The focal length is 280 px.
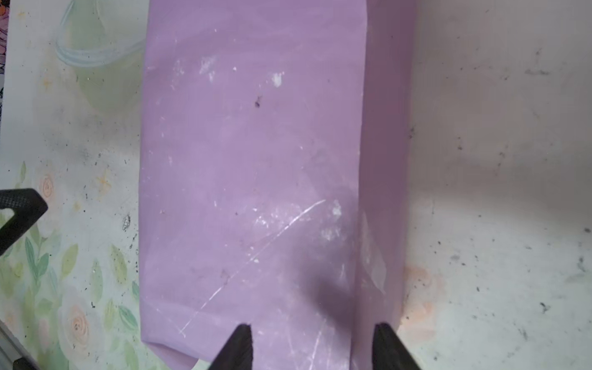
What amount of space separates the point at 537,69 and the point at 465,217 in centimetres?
7.9

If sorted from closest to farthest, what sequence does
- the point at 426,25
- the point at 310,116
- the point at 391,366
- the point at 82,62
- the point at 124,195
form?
the point at 391,366 < the point at 310,116 < the point at 426,25 < the point at 124,195 < the point at 82,62

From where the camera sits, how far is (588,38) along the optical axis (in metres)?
0.12

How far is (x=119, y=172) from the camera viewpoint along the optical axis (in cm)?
31.8

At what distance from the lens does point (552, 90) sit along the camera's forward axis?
0.13 metres

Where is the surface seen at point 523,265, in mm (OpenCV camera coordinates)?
(118, 39, 139)

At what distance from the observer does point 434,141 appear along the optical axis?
0.522ft

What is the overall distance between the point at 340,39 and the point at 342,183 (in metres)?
0.05

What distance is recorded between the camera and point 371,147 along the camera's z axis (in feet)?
0.35

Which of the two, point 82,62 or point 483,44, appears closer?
point 483,44

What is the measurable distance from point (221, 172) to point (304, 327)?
7.3 cm

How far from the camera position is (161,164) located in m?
0.16

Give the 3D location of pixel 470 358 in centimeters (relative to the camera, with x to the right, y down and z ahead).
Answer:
(9.7, 9.0, 15.2)

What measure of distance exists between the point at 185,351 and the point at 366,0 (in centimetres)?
17.4

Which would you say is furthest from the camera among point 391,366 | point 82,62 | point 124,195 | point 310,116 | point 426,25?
point 82,62

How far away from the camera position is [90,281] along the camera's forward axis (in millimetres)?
352

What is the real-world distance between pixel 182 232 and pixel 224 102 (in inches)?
2.61

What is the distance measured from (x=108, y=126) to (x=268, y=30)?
28.7 cm

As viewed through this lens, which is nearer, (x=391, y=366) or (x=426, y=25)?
(x=391, y=366)

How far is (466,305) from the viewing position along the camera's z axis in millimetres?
153

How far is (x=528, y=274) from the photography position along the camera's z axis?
13.8 centimetres

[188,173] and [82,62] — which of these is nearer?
[188,173]

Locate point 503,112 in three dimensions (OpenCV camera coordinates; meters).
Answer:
(0.110, -0.036, 0.142)
